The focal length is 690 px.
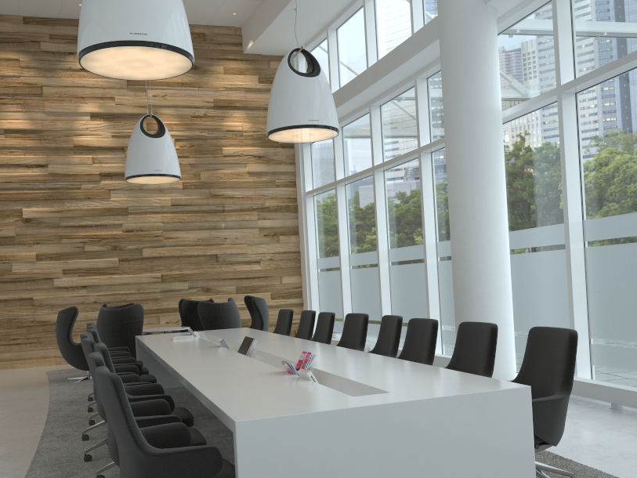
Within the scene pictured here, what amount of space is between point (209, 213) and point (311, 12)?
4.41 metres

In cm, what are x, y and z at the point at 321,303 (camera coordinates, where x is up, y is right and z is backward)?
(-135, 7, -1440)

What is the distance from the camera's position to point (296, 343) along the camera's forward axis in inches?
260

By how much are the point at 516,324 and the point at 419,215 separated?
9.23ft

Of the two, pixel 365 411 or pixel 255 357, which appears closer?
pixel 365 411

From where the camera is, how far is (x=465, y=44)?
309 inches

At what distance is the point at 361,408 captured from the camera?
10.3ft

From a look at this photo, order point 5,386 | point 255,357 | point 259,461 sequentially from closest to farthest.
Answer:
point 259,461 → point 255,357 → point 5,386

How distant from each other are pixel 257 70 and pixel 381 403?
1251 cm

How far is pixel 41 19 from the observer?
13.7 metres

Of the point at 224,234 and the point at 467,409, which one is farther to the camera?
the point at 224,234

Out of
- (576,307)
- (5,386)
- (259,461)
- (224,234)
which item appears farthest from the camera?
(224,234)

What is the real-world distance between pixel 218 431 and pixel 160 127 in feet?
20.8

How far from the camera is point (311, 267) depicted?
14.5m

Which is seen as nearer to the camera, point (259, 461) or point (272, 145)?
point (259, 461)

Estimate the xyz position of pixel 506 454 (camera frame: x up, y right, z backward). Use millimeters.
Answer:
(-1058, 926, -3356)

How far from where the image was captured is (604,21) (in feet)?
22.5

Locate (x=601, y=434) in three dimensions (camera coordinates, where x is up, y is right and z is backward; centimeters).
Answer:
(-153, 222, -535)

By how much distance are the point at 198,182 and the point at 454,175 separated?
7.52 m

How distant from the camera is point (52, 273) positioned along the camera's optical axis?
1335cm

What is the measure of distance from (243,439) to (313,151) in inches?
470

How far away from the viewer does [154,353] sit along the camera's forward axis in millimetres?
6504

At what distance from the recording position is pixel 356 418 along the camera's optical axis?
3123mm
